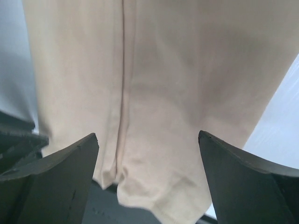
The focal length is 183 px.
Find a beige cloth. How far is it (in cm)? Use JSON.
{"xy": [153, 93], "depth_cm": 18.7}
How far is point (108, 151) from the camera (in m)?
0.238
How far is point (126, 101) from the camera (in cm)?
20.0
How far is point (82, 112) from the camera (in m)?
0.225
